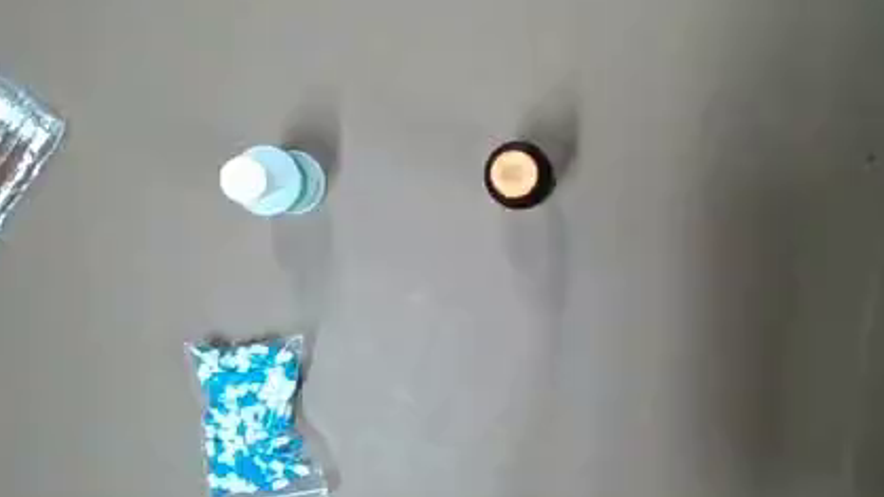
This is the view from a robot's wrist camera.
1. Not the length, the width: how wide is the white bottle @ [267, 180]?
approx. 0.044m
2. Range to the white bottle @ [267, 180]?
approx. 0.518m
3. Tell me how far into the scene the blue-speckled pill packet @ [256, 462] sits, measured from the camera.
approx. 0.626m
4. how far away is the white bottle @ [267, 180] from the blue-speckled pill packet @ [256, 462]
approx. 0.232m
